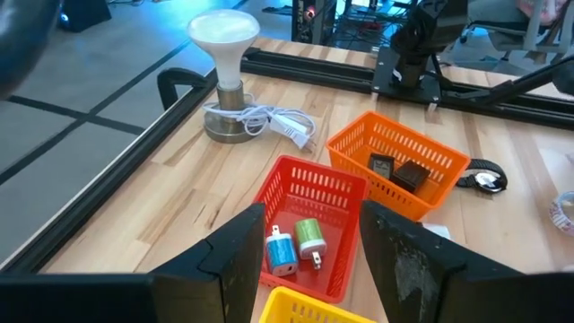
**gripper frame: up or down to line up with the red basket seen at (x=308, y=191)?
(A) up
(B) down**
(B) down

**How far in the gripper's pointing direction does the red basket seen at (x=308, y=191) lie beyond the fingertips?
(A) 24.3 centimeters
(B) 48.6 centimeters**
(A) 24.3 centimeters

